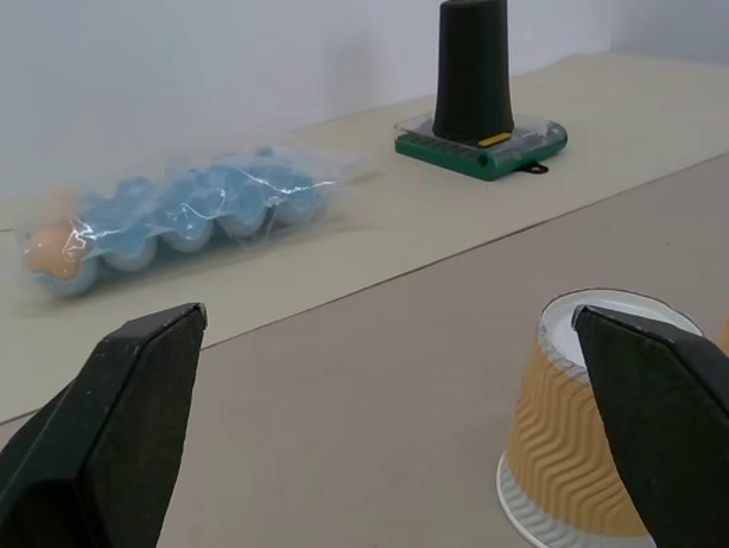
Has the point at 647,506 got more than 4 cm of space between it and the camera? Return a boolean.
true
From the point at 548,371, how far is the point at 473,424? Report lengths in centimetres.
8.6
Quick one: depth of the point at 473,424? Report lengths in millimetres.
264
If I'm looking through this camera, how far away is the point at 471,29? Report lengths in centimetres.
50.6
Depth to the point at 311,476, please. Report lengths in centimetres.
24.6
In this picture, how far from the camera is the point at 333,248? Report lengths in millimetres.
427
